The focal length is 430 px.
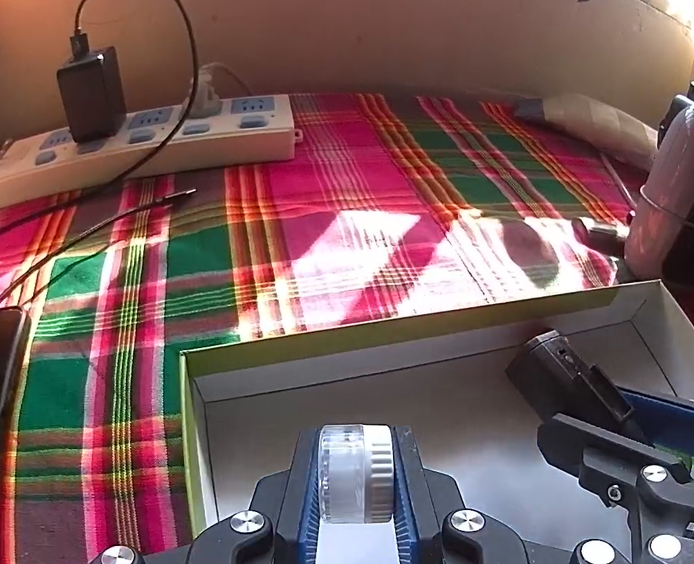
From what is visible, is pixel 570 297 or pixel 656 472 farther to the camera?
pixel 570 297

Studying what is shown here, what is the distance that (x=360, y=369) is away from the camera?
169 mm

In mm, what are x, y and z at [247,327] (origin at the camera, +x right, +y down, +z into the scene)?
(-45, 20, 189)

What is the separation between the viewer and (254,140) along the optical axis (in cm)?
28.2

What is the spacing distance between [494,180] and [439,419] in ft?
0.696

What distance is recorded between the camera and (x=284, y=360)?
0.153 metres

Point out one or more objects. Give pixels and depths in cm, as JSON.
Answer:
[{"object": "white power strip", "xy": [222, 147], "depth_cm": 27.9}, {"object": "small white cylindrical cap", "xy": [355, 473], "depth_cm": 9.5}]

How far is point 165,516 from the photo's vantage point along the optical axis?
127 mm

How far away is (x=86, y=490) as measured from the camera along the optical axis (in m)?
0.128

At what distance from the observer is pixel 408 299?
0.209 metres

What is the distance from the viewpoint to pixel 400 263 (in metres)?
0.229

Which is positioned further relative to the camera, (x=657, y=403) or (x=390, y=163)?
(x=390, y=163)

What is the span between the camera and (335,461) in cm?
9.6

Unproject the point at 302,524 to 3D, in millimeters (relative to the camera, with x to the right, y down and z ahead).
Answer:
(-9, 47, 74)

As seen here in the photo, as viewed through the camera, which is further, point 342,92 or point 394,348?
point 342,92

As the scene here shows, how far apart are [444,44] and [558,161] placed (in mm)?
175

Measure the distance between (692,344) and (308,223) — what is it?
0.225m

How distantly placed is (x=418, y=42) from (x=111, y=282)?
37.5cm
